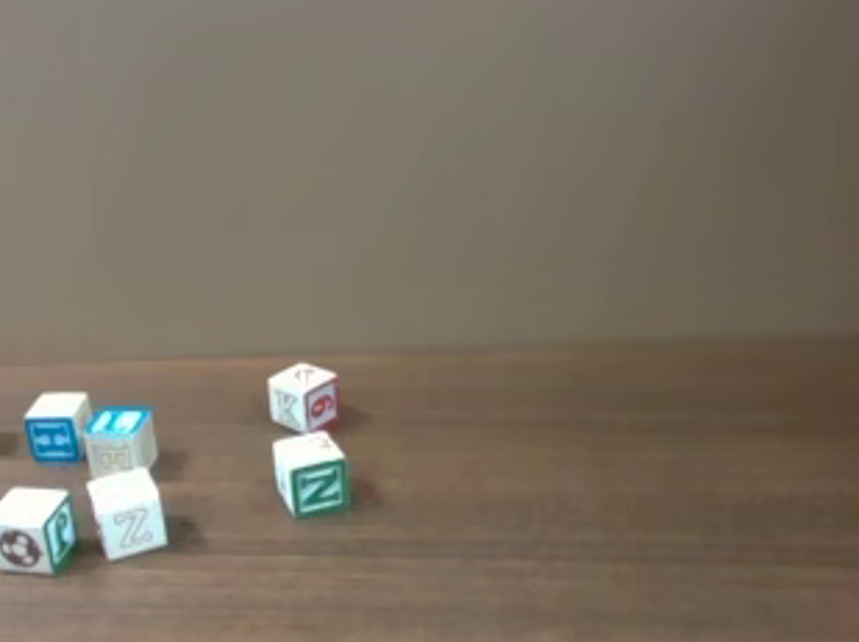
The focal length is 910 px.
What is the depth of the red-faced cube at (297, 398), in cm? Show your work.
True size ≈ 4.1 cm
Edges: (269, 402), (338, 394)
Size in the image = sqrt((338 - 269)^2 + (402 - 394)^2) = 69 px
Distance = focal length * true size / size in the image = 910 * 4.1 / 69 = 54.1 cm
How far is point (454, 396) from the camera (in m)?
0.562
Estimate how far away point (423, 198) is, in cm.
59.0
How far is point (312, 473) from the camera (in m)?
0.451
